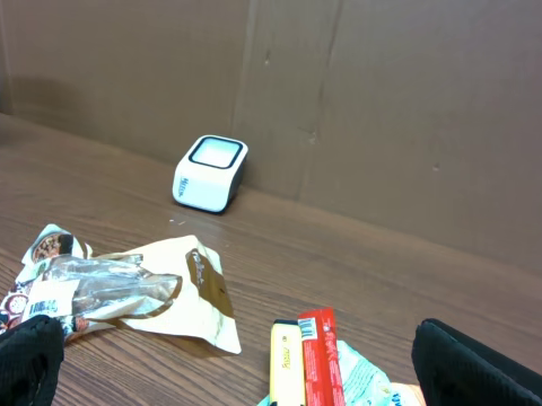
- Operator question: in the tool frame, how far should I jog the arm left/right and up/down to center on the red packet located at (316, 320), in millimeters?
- Right by 68 mm, down by 162 mm
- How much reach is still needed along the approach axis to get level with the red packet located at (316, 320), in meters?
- About 0.182 m
